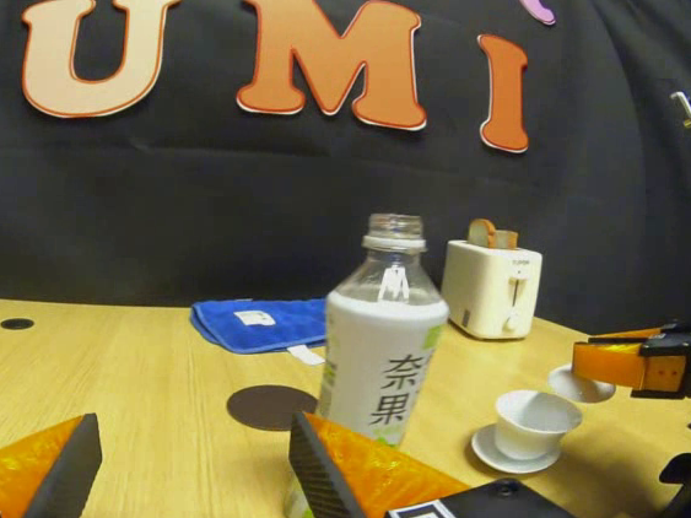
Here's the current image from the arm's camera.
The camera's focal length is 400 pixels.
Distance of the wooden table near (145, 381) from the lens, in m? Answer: Roughly 0.374m
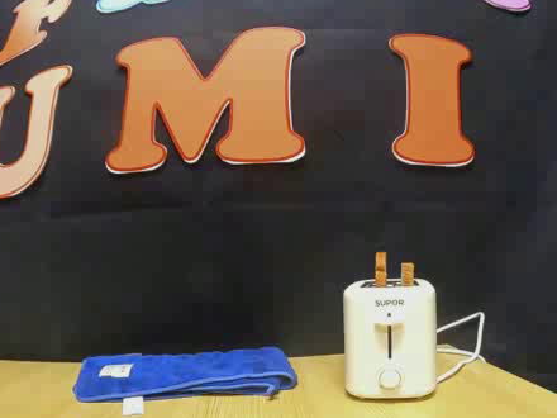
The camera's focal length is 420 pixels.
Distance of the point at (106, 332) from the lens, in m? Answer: Roughly 0.688m
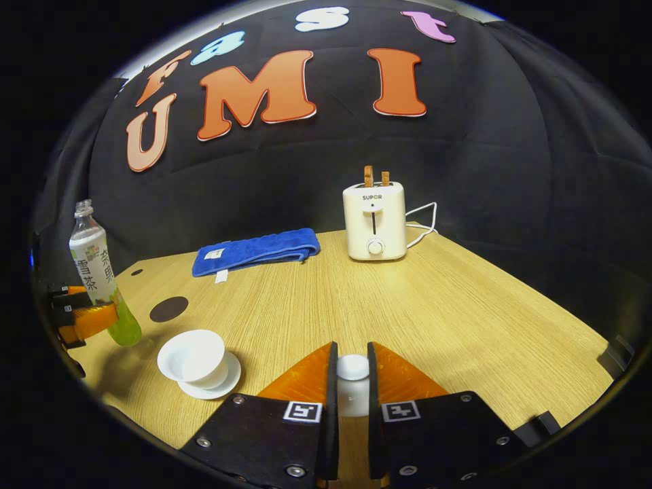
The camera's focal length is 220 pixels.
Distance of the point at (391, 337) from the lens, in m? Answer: Roughly 0.219m
